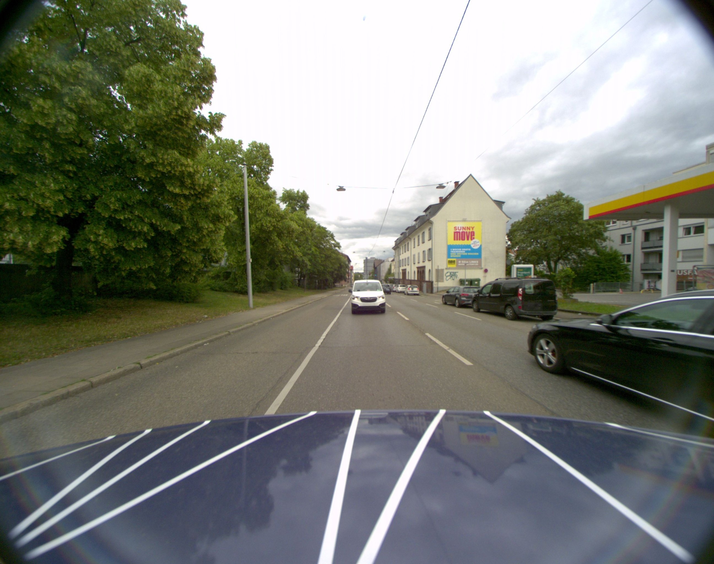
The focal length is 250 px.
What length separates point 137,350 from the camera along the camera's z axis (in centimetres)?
612

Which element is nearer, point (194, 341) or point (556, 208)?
point (194, 341)

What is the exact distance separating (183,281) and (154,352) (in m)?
5.28

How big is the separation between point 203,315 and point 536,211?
42.9 m

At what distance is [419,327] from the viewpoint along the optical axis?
862 centimetres

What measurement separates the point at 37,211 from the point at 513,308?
1419cm

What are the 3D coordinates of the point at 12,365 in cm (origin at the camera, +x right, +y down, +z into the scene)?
(-651, 151, 472)

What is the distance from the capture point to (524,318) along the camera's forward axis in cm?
1158

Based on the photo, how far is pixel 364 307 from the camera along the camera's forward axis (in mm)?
12465

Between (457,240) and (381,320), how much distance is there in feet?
95.6

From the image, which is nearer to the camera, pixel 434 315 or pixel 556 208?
pixel 434 315

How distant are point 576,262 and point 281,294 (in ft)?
138

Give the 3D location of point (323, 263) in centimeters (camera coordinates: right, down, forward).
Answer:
(-559, -341, 3998)

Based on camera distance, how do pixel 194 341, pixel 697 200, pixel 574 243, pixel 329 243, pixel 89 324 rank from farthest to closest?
pixel 329 243 → pixel 574 243 → pixel 697 200 → pixel 89 324 → pixel 194 341

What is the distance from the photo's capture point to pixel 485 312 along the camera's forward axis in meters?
13.5

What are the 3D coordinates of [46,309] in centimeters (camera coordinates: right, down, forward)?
(-925, 72, 744)

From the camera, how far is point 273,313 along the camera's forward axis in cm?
1365

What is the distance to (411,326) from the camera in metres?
8.86

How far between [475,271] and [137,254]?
36473 millimetres

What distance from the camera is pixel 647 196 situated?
35.3 ft

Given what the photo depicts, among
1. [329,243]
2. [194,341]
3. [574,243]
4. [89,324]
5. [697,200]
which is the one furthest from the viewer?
[329,243]

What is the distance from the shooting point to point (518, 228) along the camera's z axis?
121 ft
